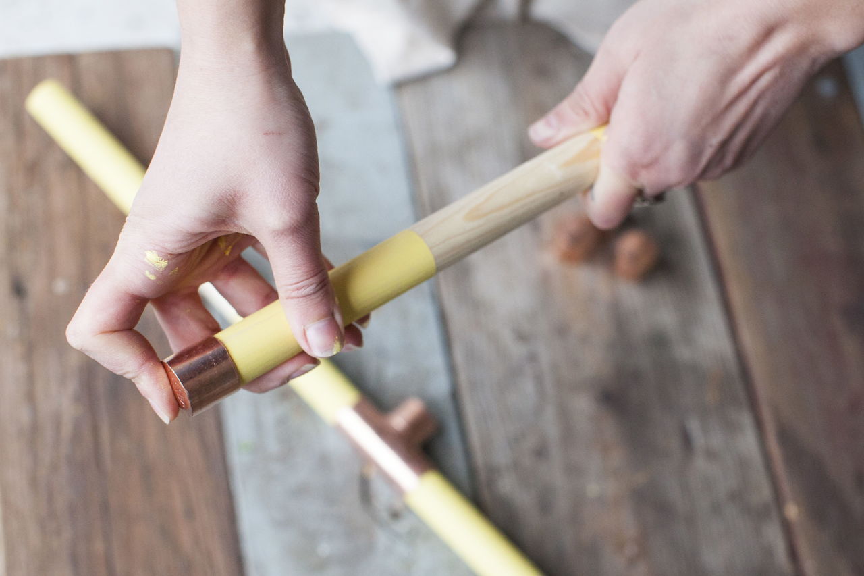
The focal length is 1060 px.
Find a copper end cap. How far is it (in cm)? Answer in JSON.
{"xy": [201, 375], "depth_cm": 37.6}
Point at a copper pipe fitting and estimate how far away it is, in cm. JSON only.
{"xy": [391, 438], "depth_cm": 51.2}
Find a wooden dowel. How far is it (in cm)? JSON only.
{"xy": [511, 200], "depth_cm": 41.8}
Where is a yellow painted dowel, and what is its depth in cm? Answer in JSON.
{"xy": [86, 142], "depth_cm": 53.3}
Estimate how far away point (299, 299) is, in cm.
37.8
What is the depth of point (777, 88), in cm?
45.7
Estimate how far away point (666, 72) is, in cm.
44.2
